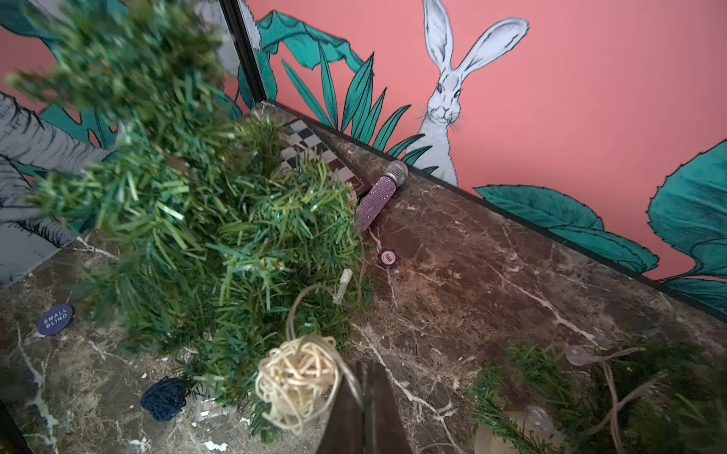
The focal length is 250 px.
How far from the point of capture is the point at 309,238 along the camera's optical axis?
7.19 inches

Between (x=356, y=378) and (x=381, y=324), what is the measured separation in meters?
0.349

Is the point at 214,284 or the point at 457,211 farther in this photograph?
the point at 457,211

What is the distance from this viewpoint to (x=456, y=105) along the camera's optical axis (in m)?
0.478

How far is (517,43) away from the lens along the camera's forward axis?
37.2 cm

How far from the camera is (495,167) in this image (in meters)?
0.514

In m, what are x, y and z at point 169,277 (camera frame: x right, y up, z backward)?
(-0.112, -0.024, -0.149)

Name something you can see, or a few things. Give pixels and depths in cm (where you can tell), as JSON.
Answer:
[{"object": "purple microphone", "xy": [383, 197], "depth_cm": 50.9}, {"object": "small clear bulb", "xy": [342, 281]}, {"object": "dark blue ball", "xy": [163, 399], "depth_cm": 19.4}]

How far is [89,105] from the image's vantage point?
10.5 cm

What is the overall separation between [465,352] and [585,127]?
0.375 metres

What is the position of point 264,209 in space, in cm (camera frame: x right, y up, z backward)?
(-6.3, 1.5, -16.8)

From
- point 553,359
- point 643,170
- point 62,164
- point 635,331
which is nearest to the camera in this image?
point 553,359

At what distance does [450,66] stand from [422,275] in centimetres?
34.4

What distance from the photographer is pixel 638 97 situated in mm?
339

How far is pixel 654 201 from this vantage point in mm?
404

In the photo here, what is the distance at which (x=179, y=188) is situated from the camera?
0.429 ft

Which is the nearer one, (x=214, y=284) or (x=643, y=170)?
(x=214, y=284)

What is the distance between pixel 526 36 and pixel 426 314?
41.2 cm
